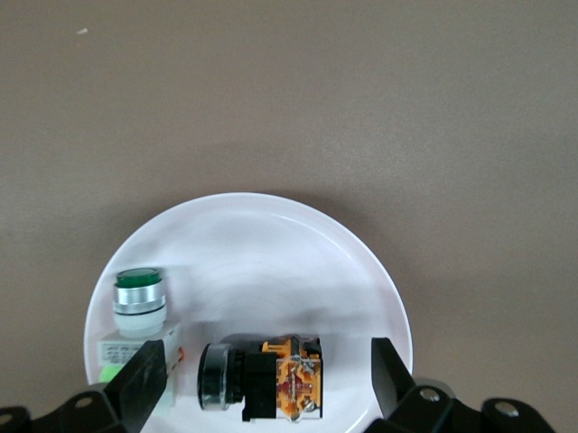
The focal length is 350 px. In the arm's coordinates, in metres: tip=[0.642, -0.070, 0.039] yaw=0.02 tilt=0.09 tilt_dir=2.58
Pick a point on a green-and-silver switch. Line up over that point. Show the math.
Green-and-silver switch: at (138, 302)
Going straight down, the gripper lands at: (277, 312)
Gap right in the picture ≈ -0.074 m
Gap up in the picture ≈ 0.011 m
Picture right, in the arm's axes = (cos(yaw), sin(yaw)) = (cos(0.02), sin(0.02)) = (1.000, 0.020)
Picture up, in the arm's axes = (-sin(yaw), cos(yaw)) = (-0.020, 1.000)
Move = gap right × picture right + gap up × picture up = -0.074 × (1.000, 0.020) + 0.011 × (-0.020, 1.000) = (-0.074, 0.010) m
Target = tip + move = (0.642, -0.070) + (-0.074, 0.010) = (0.568, -0.060) m
Length of the move = √((-0.074)² + 0.010²) = 0.075 m
Lined up already (within 0.02 m)? 0.075 ≥ 0.02, so no
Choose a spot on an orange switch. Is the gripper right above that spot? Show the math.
Orange switch: at (266, 380)
Going straight down, the gripper lands at: (277, 312)
Gap right in the picture ≈ -0.004 m
Gap up in the picture ≈ -0.029 m
Picture right, in the arm's axes = (cos(yaw), sin(yaw)) = (cos(0.02), sin(0.02)) = (1.000, 0.020)
Picture up, in the arm's axes = (-sin(yaw), cos(yaw)) = (-0.020, 1.000)
Move = gap right × picture right + gap up × picture up = -0.004 × (1.000, 0.020) + (-0.029) × (-0.020, 1.000) = (-0.003, -0.029) m
Target = tip + move = (0.642, -0.070) + (-0.003, -0.029) = (0.639, -0.099) m
Length of the move = √((-0.003)² + (-0.029)²) = 0.029 m
Lined up (within 0.02 m)? 0.029 ≥ 0.02, so no
